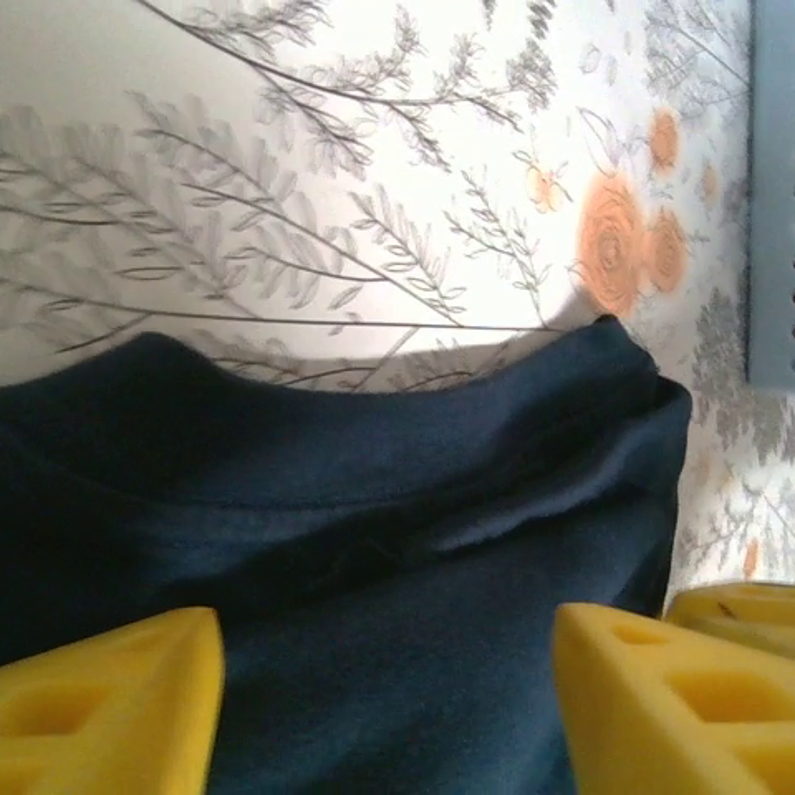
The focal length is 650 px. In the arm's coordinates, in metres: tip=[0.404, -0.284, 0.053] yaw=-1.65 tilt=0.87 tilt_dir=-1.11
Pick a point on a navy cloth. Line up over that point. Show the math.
Navy cloth: at (337, 530)
Spot straight below the gripper: (294, 598)
Offset right in the image ≈ 0.012 m
Offset up in the image ≈ 0.009 m
Image right, in the arm's axes = (cos(yaw), sin(yaw)) = (cos(-1.65), sin(-1.65)) = (-0.079, -0.997)
Image up, in the arm's axes = (-sin(yaw), cos(yaw)) = (0.997, -0.079)
Move = offset right × image right + offset up × image up = 0.012 × (-0.079, -0.997) + 0.009 × (0.997, -0.079) = (0.008, -0.013) m
Goal = tip + move = (0.404, -0.284) + (0.008, -0.013) = (0.412, -0.297) m
Distance to move = √(0.008² + (-0.013)²) = 0.015 m
Lined up before moving (within 0.02 m)? 0.015 < 0.02, so yes
